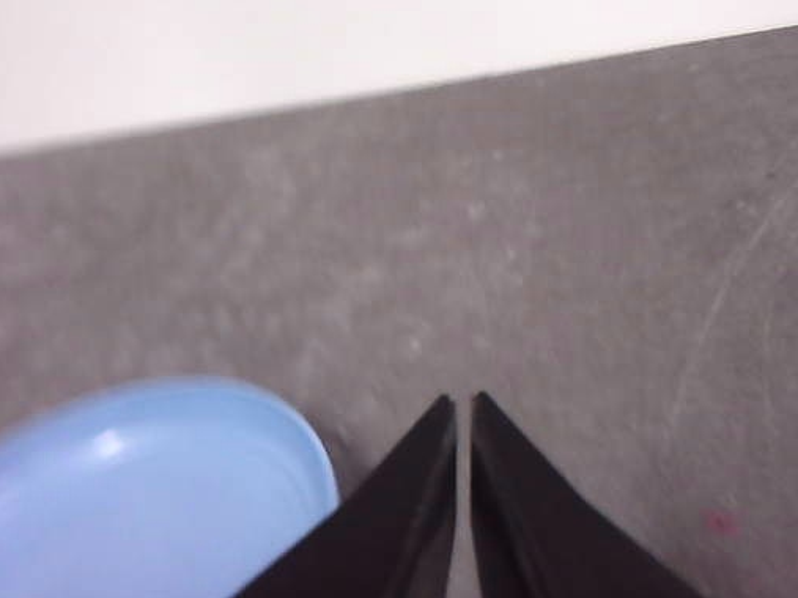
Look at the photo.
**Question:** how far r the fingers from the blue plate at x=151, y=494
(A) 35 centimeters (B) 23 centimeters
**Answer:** B

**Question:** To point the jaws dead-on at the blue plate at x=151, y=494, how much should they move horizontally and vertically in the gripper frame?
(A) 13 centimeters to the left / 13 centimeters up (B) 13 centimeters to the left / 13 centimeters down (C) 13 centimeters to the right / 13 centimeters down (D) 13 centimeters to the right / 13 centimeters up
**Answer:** B

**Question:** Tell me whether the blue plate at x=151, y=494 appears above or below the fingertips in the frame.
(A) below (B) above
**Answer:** A

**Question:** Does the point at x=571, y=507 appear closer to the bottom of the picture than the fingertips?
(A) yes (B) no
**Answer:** A

